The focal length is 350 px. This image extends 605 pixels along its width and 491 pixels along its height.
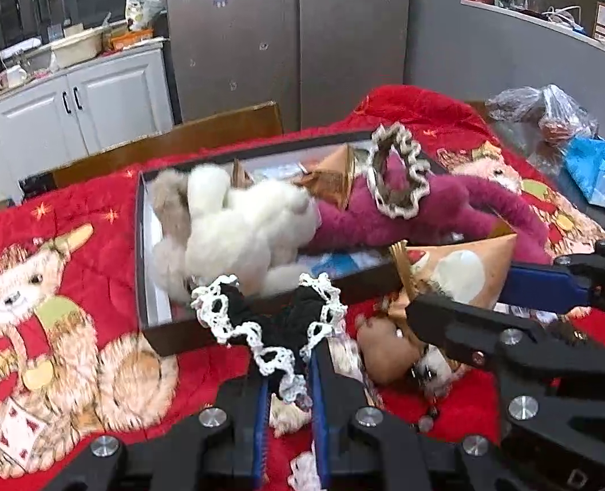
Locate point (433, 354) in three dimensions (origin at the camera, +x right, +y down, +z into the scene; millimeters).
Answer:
(83, 68, 203)

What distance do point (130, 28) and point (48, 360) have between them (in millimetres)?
1623

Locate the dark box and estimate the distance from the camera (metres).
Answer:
[162, 338], 0.211 metres

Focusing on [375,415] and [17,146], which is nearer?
[375,415]

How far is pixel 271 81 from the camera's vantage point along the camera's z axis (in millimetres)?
1150

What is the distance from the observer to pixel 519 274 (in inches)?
4.67

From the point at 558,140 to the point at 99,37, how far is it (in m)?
1.794

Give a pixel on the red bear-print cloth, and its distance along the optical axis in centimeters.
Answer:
(13, 332), 22.7 centimeters

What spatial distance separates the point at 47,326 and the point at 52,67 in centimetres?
162.7

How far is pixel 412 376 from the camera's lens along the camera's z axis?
0.676ft

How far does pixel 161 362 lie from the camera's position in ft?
0.732

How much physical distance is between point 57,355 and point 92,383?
46 millimetres

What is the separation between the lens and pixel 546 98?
0.576 m

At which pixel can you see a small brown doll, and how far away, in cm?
(385, 349), 20.6 cm

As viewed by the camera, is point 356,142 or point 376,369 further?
point 356,142

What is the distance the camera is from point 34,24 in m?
1.185

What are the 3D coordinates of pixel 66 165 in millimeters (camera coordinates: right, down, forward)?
(-369, -130, 454)

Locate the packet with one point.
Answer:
(460,269)

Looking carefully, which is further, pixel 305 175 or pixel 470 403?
pixel 305 175

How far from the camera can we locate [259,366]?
0.327 ft

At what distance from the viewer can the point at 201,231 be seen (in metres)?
0.202
